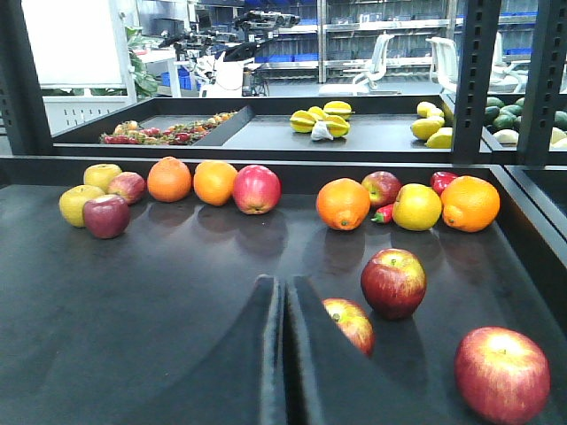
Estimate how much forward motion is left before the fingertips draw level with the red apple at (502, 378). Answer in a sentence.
Along the tool axis, the red apple at (502, 378) sits beyond the tool tip by 19.1 cm.
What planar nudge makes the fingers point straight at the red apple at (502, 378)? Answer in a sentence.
To face the red apple at (502, 378) head-on, the hand should translate 18.9 cm to the right and 20.4 cm down.
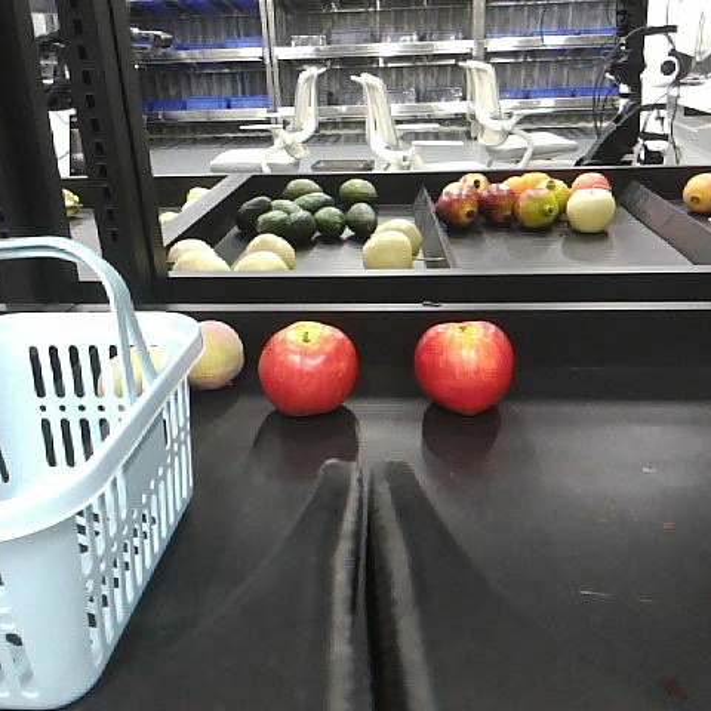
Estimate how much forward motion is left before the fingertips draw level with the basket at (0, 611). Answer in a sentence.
Along the tool axis, the basket at (0, 611) sits beyond the tool tip by 20.2 cm.
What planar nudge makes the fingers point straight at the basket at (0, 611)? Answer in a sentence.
To face the basket at (0, 611) head-on, the hand should translate 18.2 cm to the left and 19.6 cm down.
